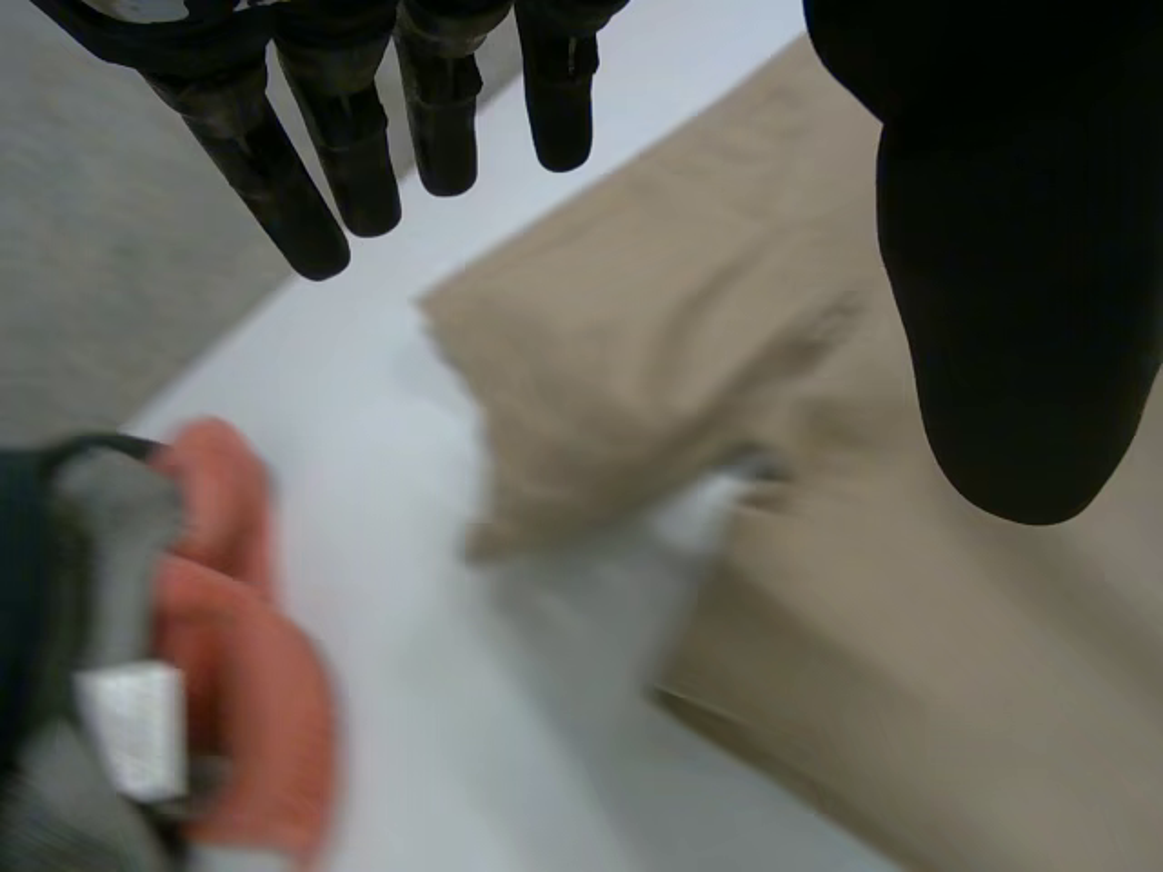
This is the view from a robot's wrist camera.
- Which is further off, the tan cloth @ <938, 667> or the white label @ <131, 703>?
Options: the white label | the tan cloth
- the white label
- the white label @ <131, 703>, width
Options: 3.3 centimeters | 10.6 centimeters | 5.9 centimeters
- 3.3 centimeters
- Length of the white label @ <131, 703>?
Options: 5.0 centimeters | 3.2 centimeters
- 5.0 centimeters
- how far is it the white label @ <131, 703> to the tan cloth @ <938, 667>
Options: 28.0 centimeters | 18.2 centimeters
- 28.0 centimeters
